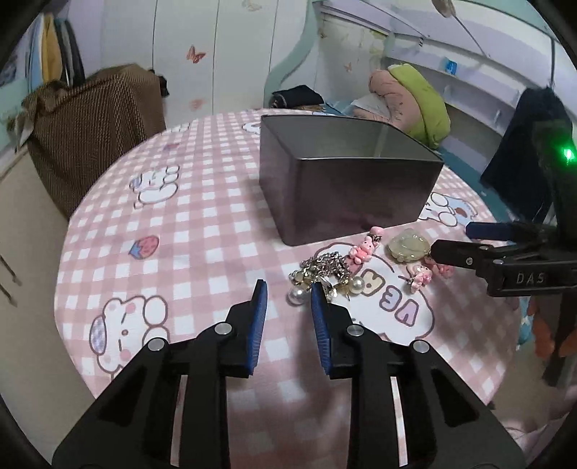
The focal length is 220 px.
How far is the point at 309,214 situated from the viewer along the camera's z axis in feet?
0.469

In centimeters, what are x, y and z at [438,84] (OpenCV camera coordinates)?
(115.6, -114.2, 112.6)

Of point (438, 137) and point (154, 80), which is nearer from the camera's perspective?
point (154, 80)

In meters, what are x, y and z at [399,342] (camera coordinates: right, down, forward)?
(0.067, 0.067, 0.110)

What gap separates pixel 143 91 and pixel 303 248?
851 millimetres

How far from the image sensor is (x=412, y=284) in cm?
13.8

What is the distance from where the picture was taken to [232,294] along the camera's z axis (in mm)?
127

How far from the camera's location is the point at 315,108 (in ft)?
4.361

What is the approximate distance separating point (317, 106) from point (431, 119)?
2.578 ft

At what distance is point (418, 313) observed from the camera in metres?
0.124

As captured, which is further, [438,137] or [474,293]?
[438,137]

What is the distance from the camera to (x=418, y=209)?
18.2cm

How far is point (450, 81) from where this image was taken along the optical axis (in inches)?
40.46

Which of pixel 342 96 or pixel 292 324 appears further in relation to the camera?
pixel 342 96

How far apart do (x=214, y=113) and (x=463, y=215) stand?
152.0 cm

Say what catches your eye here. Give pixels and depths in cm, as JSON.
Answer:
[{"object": "grey metal tin", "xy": [346, 188], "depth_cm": 13.7}, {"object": "pale green stone pendant", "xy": [408, 247], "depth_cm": 15.7}, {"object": "pink checked tablecloth", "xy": [202, 231], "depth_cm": 16.2}]

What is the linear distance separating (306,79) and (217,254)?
1718mm

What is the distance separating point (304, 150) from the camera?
4.80 inches
